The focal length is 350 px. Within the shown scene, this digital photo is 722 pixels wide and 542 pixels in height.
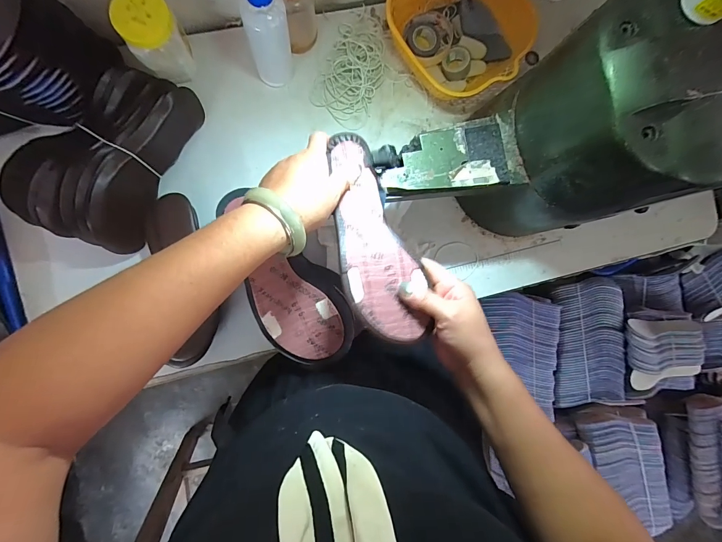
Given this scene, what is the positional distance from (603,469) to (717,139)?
1.15 m

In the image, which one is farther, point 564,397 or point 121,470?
point 121,470

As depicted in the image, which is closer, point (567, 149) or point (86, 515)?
point (567, 149)

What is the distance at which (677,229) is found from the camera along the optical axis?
650 mm

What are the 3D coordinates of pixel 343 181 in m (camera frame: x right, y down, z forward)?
(-0.018, -0.094, 0.363)

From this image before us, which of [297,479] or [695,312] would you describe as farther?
[695,312]

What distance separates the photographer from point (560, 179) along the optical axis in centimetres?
37.9

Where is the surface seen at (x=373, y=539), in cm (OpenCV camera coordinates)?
(0.6, 12.5, 16.2)

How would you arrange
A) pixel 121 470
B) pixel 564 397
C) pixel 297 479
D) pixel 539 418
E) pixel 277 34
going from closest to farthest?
pixel 297 479, pixel 539 418, pixel 277 34, pixel 564 397, pixel 121 470

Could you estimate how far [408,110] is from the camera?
1.936 feet

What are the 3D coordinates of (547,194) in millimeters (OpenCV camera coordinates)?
(221, -90, 413)

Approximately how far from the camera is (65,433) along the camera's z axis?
0.20 m

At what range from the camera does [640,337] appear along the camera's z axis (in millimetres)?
1139

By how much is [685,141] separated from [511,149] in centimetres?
16.0

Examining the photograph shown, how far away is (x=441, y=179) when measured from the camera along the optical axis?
16.03 inches

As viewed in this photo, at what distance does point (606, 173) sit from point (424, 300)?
8.23 inches

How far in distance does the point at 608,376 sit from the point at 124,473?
1716 mm

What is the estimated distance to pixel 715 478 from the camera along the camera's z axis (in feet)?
3.75

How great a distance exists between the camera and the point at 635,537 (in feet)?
1.00

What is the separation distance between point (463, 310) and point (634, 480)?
46.68 inches

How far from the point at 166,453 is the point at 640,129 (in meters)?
1.59

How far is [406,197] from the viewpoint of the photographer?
1.381 feet

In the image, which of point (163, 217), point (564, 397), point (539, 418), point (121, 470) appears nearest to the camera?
point (539, 418)
